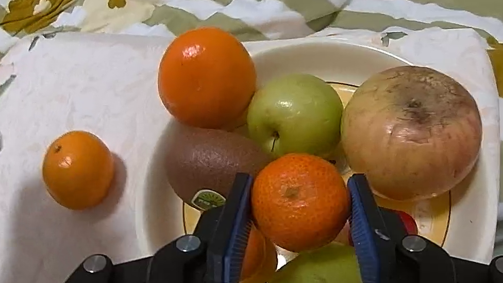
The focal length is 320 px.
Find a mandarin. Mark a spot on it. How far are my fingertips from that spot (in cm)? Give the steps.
Where the fingertips would meet: at (301, 191), depth ≈ 12.9 cm
Mandarin: at (299, 201), depth ≈ 10.0 cm
Forward = object depth - fingertip depth = 10.0 - 12.9 = -2.9 cm
Right of the fingertips ≈ -0.1 cm
Down from the fingertips ≈ -0.5 cm
Straight-line distance = √(forward² + right² + down²) = √((-2.9)² + (-0.1)² + (-0.5)²) = 2.9 cm
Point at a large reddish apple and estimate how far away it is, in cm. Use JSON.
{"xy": [410, 134], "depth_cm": 12.6}
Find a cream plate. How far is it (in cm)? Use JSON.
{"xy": [467, 216], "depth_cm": 14.4}
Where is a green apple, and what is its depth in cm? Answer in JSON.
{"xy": [295, 116], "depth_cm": 15.9}
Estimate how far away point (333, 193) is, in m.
0.10
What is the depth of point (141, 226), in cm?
14.7
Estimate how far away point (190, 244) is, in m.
0.07
